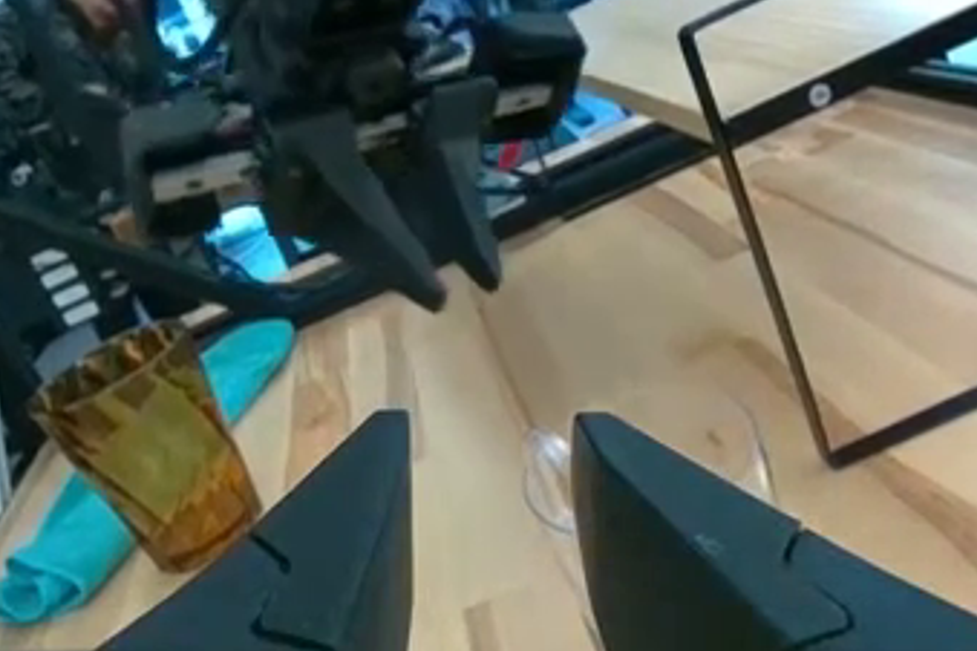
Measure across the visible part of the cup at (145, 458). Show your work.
True size: about 7.3 cm
Endpoints: (101, 495), (214, 401)
Apparent size = sqrt((214 - 101)^2 + (495 - 401)^2) = 147 px
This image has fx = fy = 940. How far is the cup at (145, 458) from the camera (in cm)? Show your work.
Depth = focal length * true size / apparent size = 940 * 7.3 / 147 = 46.7 cm
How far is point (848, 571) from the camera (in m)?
0.070
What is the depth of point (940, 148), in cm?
57.5
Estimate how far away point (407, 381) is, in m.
0.594
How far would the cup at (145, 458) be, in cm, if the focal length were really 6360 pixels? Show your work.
Depth = focal length * true size / apparent size = 6360 * 7.3 / 147 = 315.8 cm
